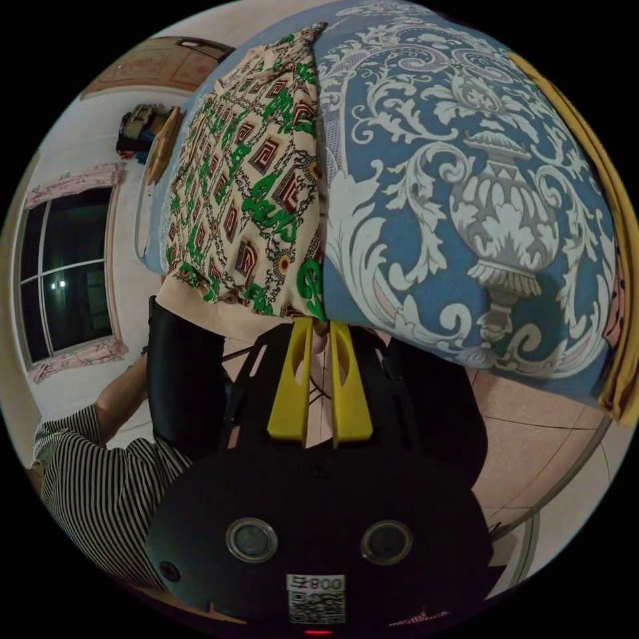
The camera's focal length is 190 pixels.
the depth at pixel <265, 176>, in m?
0.201 metres
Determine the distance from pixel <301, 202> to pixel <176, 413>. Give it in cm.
45.8 centimetres
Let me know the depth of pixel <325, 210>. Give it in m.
0.168 metres
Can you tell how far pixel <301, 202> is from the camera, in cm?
16.6 centimetres
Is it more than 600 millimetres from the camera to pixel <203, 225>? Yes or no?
no
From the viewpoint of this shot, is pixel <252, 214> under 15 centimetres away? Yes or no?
no
